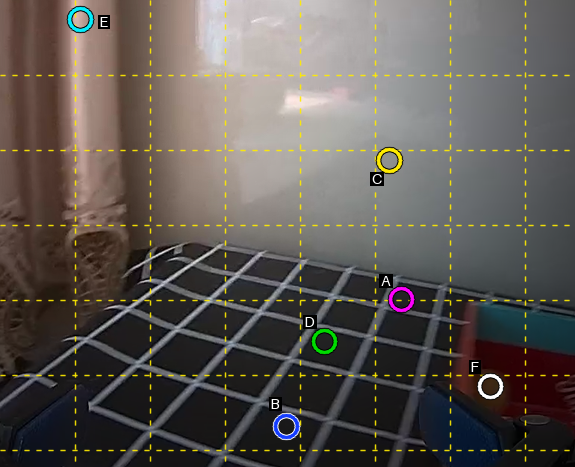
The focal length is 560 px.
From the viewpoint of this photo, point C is 47.1 centimetres away.
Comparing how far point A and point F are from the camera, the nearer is point F.
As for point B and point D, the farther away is point D.
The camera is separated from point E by 43.9 centimetres.
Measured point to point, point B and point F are 10.6 centimetres apart.
